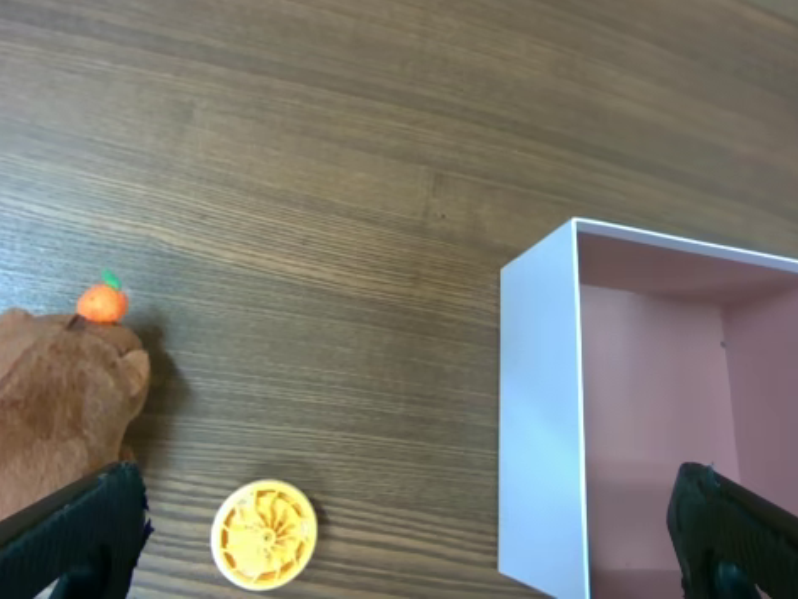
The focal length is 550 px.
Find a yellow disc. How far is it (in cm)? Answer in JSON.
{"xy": [262, 535], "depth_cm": 27.0}
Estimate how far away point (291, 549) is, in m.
0.273
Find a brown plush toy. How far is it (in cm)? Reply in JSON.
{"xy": [14, 420], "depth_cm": 20.5}
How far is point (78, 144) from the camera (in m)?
0.322
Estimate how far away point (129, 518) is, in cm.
9.0
